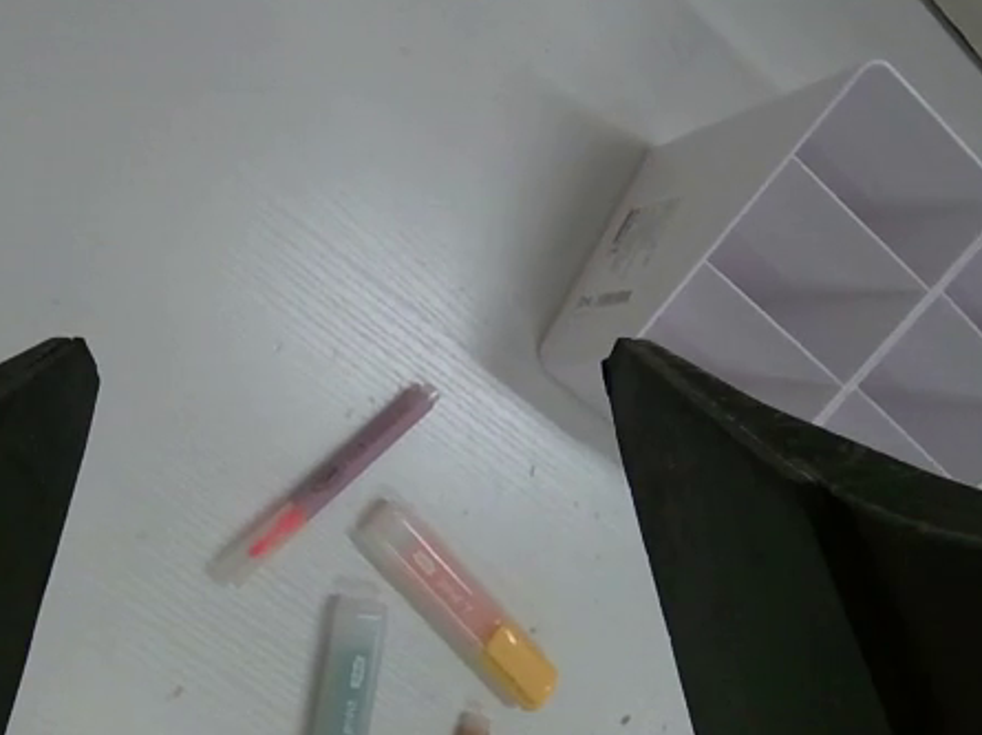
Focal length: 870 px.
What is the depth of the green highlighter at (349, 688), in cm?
35.4
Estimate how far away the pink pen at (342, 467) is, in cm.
36.2
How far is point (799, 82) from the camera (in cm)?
51.4
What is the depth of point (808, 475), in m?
0.09
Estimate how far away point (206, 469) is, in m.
0.35
